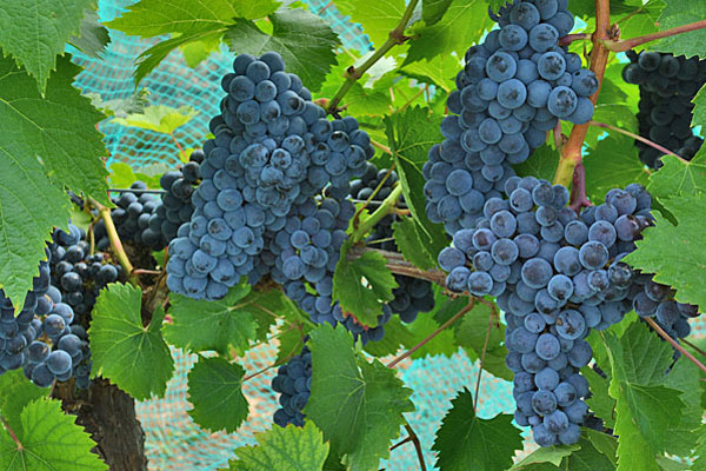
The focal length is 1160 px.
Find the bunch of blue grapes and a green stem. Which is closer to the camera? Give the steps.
Bunch of blue grapes: pixel (557, 290), depth ≈ 65.0 cm
Green stem: pixel (115, 241), depth ≈ 91.0 cm
Comparison: 65.0 < 91.0
Answer: bunch of blue grapes
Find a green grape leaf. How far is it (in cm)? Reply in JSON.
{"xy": [412, 160], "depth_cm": 80.6}
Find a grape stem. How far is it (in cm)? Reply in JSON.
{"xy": [483, 358], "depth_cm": 86.5}
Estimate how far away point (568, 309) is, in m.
0.670
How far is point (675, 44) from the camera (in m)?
0.655
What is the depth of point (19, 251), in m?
0.668
